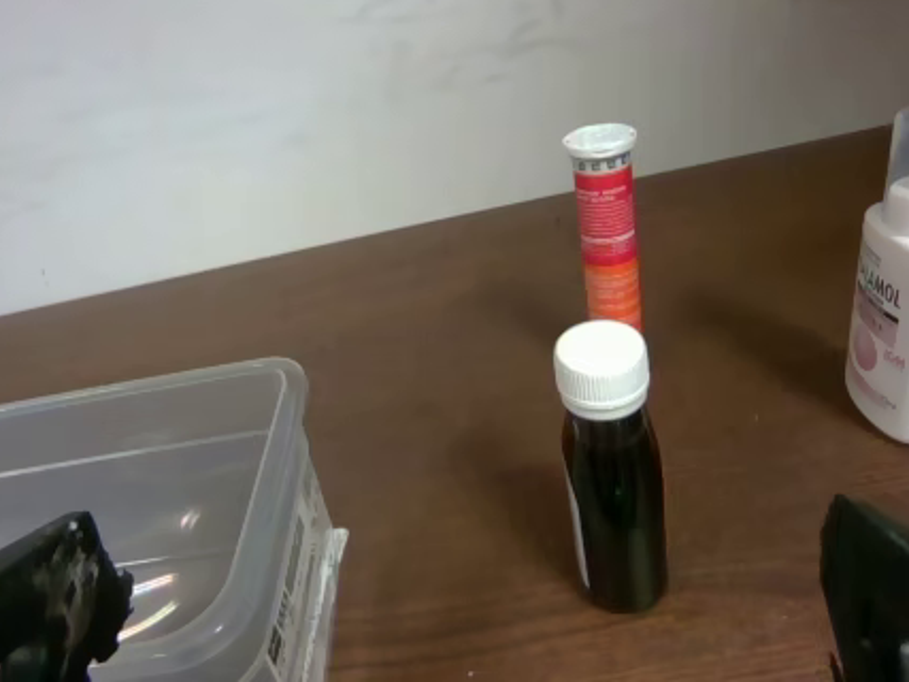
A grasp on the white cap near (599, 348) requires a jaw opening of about 2.8cm.
